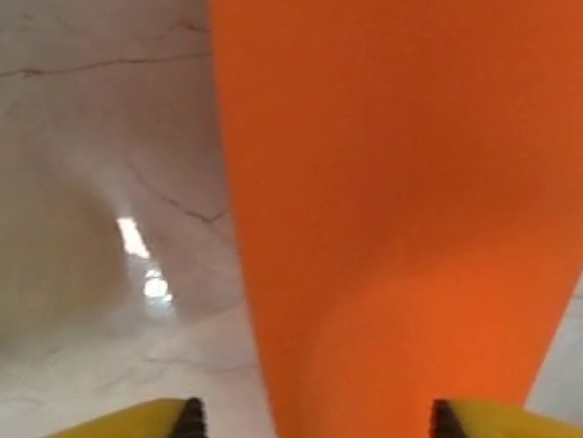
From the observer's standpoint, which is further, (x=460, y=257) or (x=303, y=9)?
(x=460, y=257)

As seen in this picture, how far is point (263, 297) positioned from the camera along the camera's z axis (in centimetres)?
11.1

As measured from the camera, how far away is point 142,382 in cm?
11.3

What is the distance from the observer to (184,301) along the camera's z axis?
10.9 cm

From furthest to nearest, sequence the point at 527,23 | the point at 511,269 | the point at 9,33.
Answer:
the point at 511,269, the point at 527,23, the point at 9,33

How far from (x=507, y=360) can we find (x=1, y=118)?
0.305 ft

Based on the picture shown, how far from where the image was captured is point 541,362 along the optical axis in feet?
0.476

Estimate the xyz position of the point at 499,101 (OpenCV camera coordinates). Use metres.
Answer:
(0.029, -0.016, 0.107)

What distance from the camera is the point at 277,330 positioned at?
0.374 ft

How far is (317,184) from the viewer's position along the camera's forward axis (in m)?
0.105

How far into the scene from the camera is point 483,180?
11.4 cm

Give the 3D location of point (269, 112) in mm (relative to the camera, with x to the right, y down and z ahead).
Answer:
(-3, -13, 98)

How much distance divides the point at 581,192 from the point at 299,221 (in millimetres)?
48

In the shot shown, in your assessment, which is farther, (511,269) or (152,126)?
(511,269)

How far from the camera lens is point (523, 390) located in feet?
0.478

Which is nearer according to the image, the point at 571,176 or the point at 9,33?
the point at 9,33

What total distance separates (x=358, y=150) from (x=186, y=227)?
2.4 centimetres

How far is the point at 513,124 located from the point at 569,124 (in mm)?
11

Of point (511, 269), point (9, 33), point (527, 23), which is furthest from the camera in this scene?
point (511, 269)

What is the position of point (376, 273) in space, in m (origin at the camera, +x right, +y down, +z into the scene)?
(0.012, 0.008, 0.117)

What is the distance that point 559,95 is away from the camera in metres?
0.111
